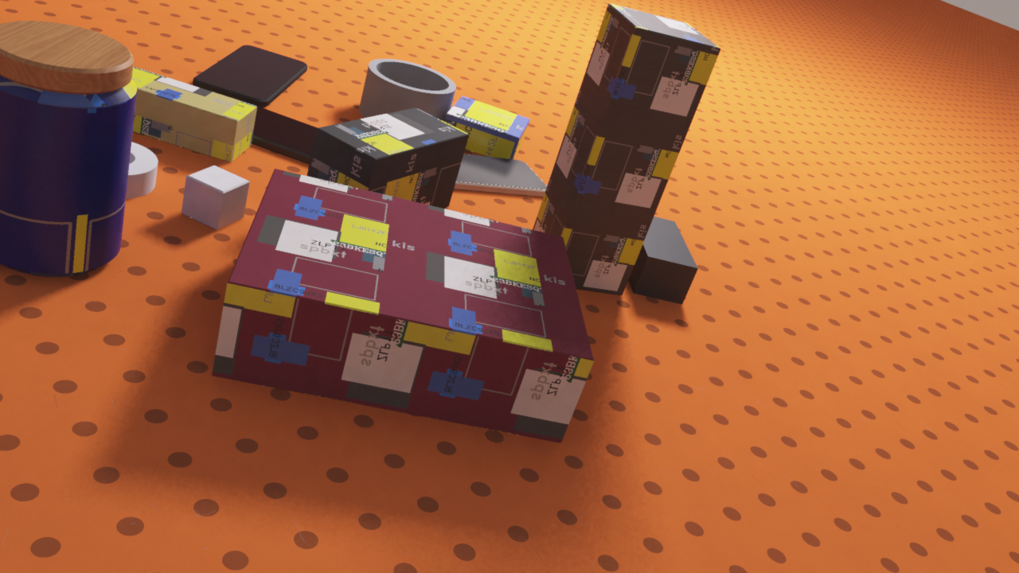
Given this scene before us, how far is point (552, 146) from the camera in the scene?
3.389 ft

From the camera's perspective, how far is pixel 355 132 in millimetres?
709

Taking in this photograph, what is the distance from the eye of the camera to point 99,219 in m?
0.553

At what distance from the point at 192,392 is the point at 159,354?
3.8 centimetres

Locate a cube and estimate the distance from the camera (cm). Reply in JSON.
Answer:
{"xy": [215, 197], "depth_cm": 65.1}

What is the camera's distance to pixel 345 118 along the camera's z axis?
36.41 inches

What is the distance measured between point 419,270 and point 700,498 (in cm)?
21.7

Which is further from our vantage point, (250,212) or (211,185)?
(250,212)

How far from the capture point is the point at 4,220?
532 millimetres

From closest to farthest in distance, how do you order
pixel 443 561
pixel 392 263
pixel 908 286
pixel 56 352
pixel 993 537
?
pixel 443 561
pixel 56 352
pixel 392 263
pixel 993 537
pixel 908 286

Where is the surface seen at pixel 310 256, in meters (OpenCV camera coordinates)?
(-0.116, -0.017, 0.540)

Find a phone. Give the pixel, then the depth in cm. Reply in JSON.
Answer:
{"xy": [251, 75], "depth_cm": 93.0}

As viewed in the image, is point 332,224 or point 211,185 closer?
point 332,224

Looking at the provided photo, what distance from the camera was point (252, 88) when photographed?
0.899 meters

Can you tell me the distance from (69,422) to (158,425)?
42mm

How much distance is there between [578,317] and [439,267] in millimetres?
91

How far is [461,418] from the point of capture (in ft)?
1.793

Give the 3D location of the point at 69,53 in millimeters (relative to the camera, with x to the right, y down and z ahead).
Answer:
(-244, -129, 515)

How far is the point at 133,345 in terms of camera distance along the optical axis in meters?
0.525
